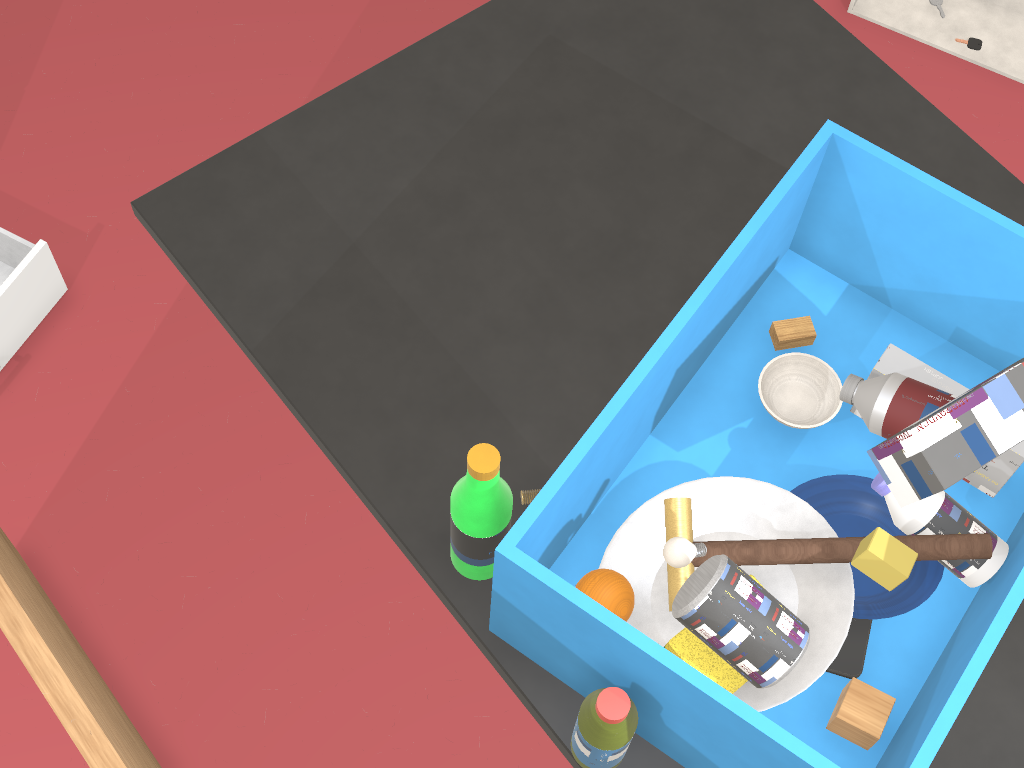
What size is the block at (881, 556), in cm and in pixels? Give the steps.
True span ≈ 5.3 cm
Edge pixels: (860, 542), (908, 575)
Span in pixels = √((908 − 860)² + (575 − 542)²) = 58 px
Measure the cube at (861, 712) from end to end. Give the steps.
True span ≈ 5.6 cm
Edge pixels: (848, 739), (874, 688)
Span in pixels = √((874 − 848)² + (739 − 688)²) = 57 px
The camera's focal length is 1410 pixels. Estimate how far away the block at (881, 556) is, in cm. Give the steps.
Distance from the camera = focal length × true span / span in pixels = 1410 × 5.3 / 58 = 128.8 cm
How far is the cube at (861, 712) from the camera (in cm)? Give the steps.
Distance from the camera = focal length × true span / span in pixels = 1410 × 5.6 / 57 = 138.5 cm
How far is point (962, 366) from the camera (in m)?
1.593
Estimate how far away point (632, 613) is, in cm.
141.8
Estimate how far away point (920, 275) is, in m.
1.553
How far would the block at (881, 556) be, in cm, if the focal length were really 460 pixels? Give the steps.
Distance from the camera = focal length × true span / span in pixels = 460 × 5.3 / 58 = 42.0 cm
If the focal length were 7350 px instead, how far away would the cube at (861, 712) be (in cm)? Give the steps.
Distance from the camera = focal length × true span / span in pixels = 7350 × 5.6 / 57 = 722.1 cm
